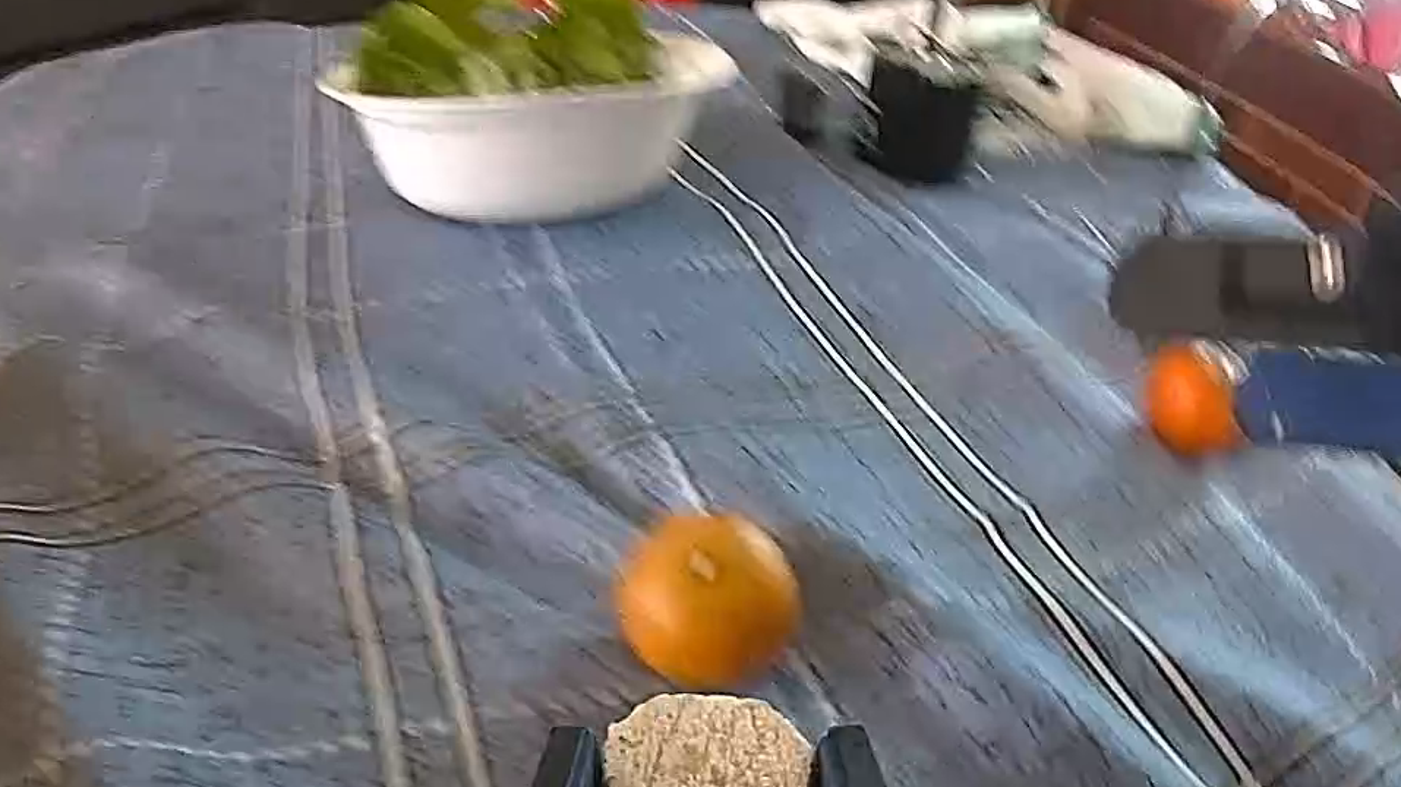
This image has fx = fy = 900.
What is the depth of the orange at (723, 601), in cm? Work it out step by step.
Real size ≈ 3.5 cm
Endpoints: (617, 601), (800, 601)
Size in pixels = 800 - 617 = 183 px
Depth = focal length × real size / size in pixels = 900 × 3.5 / 183 = 17.2 cm
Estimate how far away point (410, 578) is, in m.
0.186
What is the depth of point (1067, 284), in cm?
32.6
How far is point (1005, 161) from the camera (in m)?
0.428
